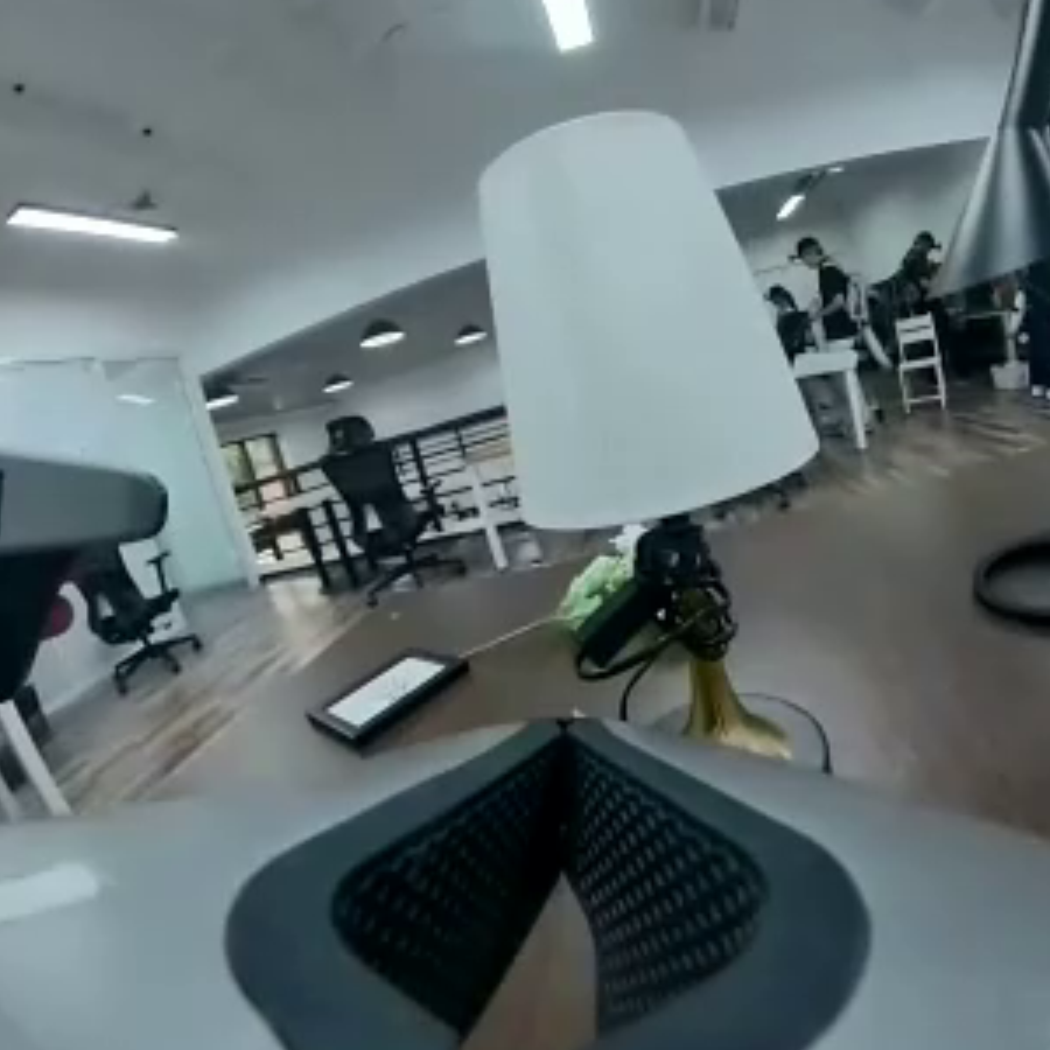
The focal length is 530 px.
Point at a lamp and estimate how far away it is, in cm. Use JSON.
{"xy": [638, 320], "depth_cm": 19.3}
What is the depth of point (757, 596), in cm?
52.1
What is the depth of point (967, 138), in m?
3.15
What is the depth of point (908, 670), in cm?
33.7
